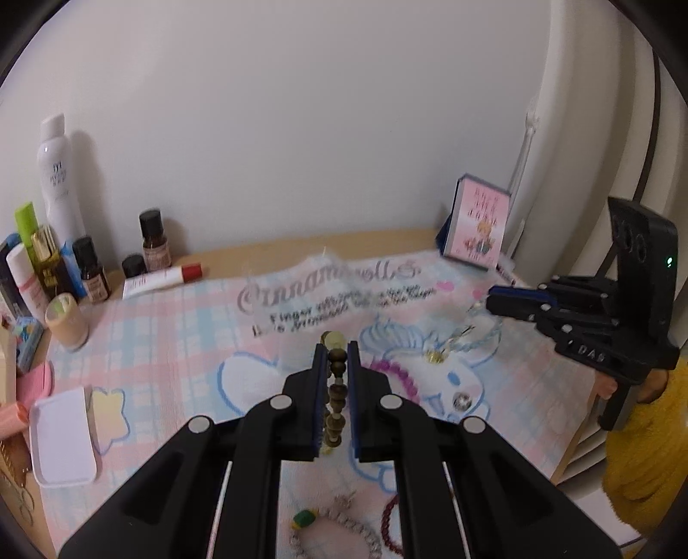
- Which is closer: the spot at pixel 390,301, the spot at pixel 352,468?
= spot at pixel 352,468
- Say which is nearer to the lens: the spot at pixel 191,385 or the spot at pixel 423,383.
= spot at pixel 191,385
- Can you tell me which is farther away, the spot at pixel 348,495 or the spot at pixel 184,278?
= spot at pixel 184,278
- Depth of the spot at pixel 302,483 from the viewer, in centimeters? Digits only.
= 15.5
- How much distance lies between the spot at pixel 184,278 and the spot at pixel 191,385, point to point, in centimeters? Digits only.
= 14.8
